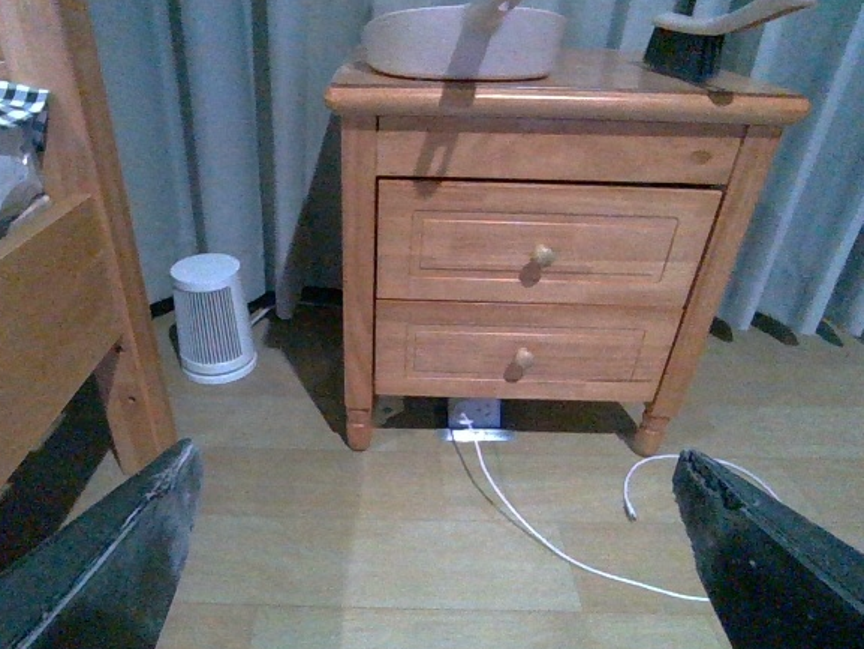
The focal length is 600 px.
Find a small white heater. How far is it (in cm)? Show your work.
Position in the image: (214, 318)
Endpoints: (201, 253), (222, 382)
Apparent size = √((222 - 201)² + (382 - 253)²) = 131 px
True size ≈ 20.9 cm
Depth = focal length · true size / apparent size = 600 · 20.9 / 131 = 95.7 cm
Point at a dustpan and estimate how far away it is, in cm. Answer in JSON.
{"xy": [464, 39], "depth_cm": 57.9}
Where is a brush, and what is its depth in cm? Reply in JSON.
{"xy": [723, 27], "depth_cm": 58.7}
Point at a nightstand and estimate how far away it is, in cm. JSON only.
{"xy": [551, 258], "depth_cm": 68.2}
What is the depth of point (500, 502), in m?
0.79
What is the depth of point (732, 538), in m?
0.09
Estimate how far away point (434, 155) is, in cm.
62.6
